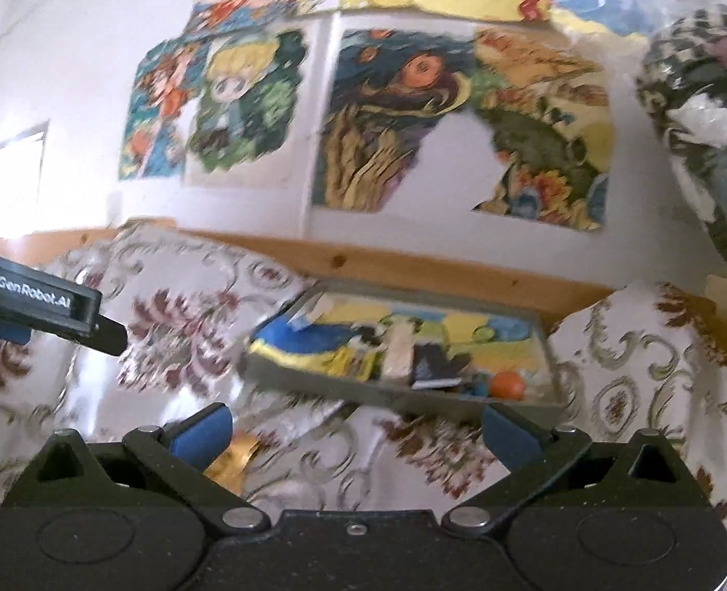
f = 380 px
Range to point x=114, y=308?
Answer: 40.2 centimeters or so.
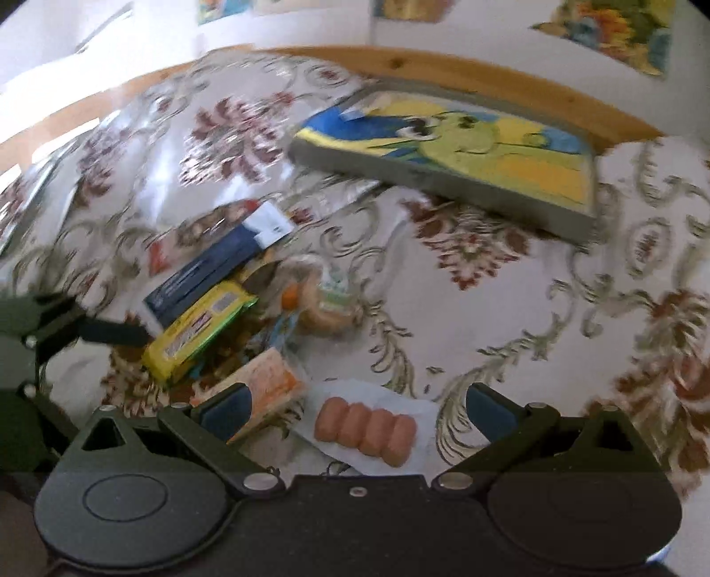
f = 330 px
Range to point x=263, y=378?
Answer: 19.5 centimeters or so.
